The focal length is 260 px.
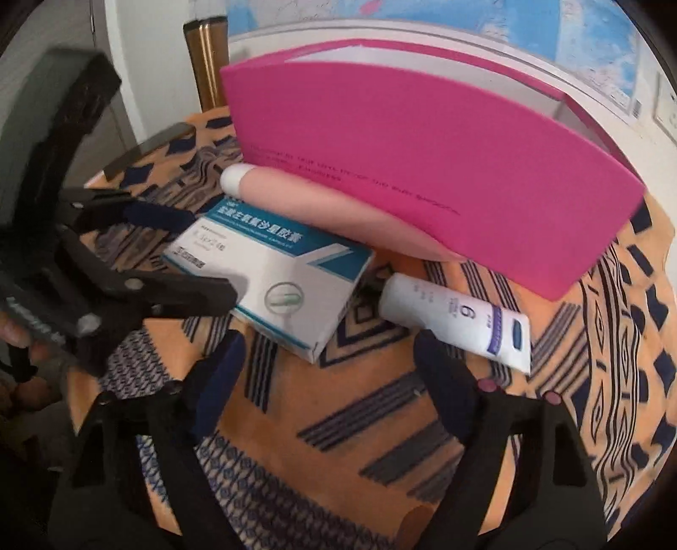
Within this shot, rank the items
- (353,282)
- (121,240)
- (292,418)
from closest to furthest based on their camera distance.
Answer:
(292,418) → (353,282) → (121,240)

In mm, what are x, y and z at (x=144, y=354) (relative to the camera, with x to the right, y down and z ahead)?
(-108, 53, 119)

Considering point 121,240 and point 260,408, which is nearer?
point 260,408

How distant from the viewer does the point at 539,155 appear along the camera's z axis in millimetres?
81

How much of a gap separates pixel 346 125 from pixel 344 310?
0.342 feet

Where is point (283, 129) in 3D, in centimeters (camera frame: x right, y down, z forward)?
(-3.2, -9.8, 16.7)

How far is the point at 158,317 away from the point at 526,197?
17.4 centimetres

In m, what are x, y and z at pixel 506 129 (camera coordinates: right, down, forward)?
(0.080, -0.060, 0.084)

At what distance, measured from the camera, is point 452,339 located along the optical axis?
0.110 metres

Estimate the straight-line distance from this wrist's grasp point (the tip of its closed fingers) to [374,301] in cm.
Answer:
3.1

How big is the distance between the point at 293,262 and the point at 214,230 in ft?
0.204

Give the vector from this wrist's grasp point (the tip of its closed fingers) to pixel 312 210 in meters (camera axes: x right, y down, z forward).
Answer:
(-0.010, -0.067, 0.015)

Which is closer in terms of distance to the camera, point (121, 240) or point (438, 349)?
point (438, 349)

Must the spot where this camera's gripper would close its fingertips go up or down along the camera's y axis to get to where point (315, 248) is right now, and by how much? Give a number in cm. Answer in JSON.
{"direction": "up", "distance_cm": 4.5}

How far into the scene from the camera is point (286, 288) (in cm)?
12.5

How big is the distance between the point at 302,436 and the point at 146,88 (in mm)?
1281

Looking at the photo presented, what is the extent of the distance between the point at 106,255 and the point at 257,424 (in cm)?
19.9

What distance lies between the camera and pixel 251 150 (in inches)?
8.17

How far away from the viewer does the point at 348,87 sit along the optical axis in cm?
11.6

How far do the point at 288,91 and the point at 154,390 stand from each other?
0.195 metres

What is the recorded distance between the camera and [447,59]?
0.732 ft

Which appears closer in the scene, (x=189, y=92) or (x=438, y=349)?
(x=438, y=349)

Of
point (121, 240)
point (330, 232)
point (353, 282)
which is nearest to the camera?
point (353, 282)

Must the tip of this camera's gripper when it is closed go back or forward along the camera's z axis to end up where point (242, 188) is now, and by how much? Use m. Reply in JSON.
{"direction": "forward", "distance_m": 0.034}

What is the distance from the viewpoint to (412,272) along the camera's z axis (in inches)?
5.93

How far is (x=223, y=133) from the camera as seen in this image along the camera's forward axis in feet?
1.003

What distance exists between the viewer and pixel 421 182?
0.447ft
